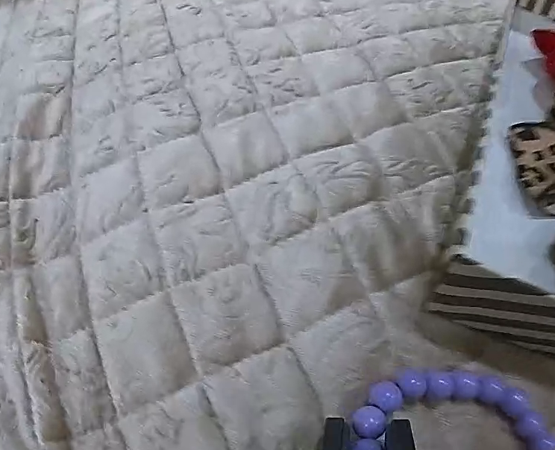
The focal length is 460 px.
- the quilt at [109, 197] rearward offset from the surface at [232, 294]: 28 mm.
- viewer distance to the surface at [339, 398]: 130 mm.
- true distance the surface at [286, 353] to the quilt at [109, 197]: 98 mm.
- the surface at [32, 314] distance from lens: 149 mm.
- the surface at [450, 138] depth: 198 mm.
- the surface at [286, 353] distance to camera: 140 mm.
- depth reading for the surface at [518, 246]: 158 mm.
